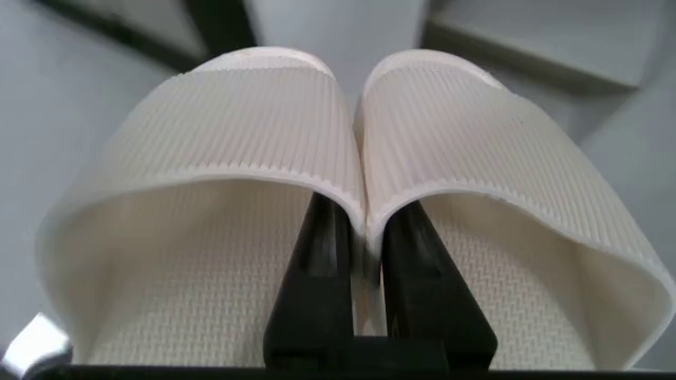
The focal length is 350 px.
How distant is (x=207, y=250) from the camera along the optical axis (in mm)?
150

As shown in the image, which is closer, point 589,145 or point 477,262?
point 477,262

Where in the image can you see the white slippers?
[211,148]

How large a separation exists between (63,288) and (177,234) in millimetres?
45

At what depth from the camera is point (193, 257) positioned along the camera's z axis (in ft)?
0.49

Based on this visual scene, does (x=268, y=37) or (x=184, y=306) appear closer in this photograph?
(x=184, y=306)

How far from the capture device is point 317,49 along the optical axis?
1.796 feet

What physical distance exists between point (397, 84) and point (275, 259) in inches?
3.52

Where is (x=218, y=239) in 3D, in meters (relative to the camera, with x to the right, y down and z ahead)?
(-0.053, 0.023, 0.154)

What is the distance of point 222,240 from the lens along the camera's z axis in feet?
0.51

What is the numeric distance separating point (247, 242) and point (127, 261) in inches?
1.95

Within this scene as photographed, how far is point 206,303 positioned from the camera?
134 mm

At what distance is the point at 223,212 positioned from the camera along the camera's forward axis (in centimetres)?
16.0

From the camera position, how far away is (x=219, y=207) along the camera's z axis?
161 millimetres

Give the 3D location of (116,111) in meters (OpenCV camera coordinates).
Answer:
(-0.657, -0.230, 1.019)

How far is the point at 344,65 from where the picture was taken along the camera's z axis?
54.8 centimetres

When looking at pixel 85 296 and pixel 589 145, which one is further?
pixel 589 145
